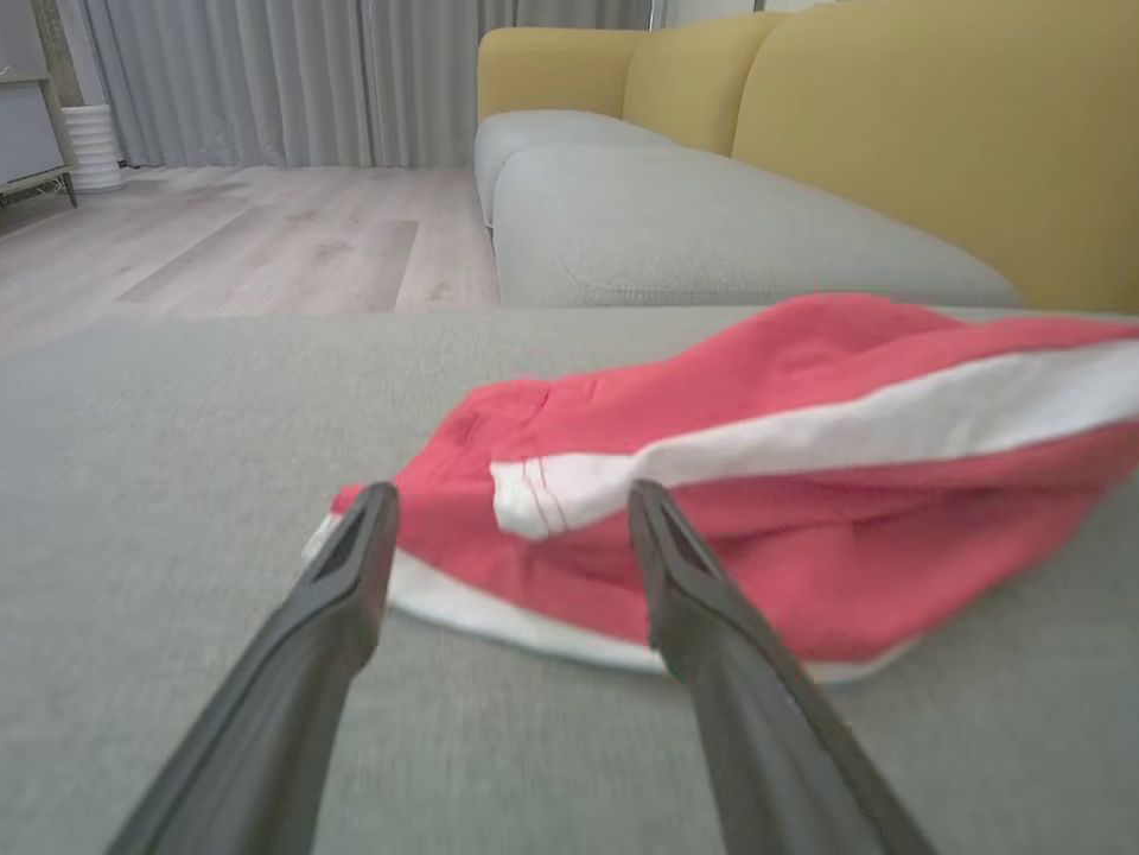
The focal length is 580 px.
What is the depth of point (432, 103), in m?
3.23
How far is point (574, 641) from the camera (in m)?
0.17
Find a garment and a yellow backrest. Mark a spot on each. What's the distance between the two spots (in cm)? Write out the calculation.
Garment: pixel (886, 443), depth ≈ 17.3 cm
Yellow backrest: pixel (692, 61), depth ≈ 170.2 cm
Difference across the image ≈ 124.9 cm
Depth difference = 170.2 − 17.3 = 152.9 cm
Distance = √(difference across the image² + depth difference²) = √(124.9² + 152.9²) = 197.4 cm
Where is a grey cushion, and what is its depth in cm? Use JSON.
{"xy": [634, 227], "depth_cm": 70.2}
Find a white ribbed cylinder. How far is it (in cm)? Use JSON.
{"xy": [90, 128], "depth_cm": 248.1}
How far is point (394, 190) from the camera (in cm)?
275.0
